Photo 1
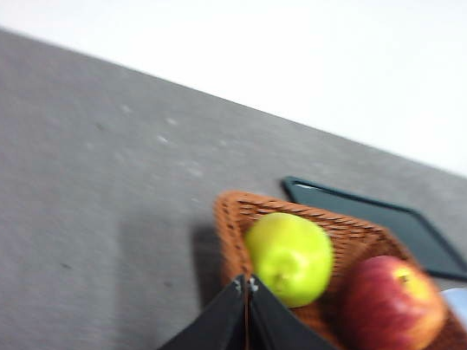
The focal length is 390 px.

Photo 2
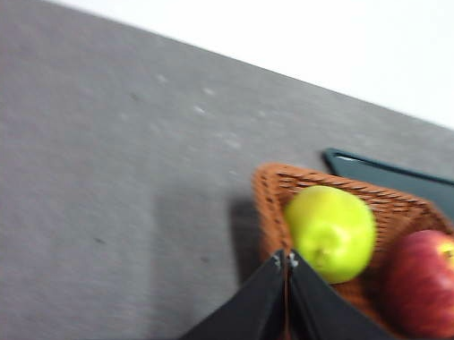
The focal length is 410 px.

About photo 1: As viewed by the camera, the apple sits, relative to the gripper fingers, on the right.
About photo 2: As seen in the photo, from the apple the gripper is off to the left.
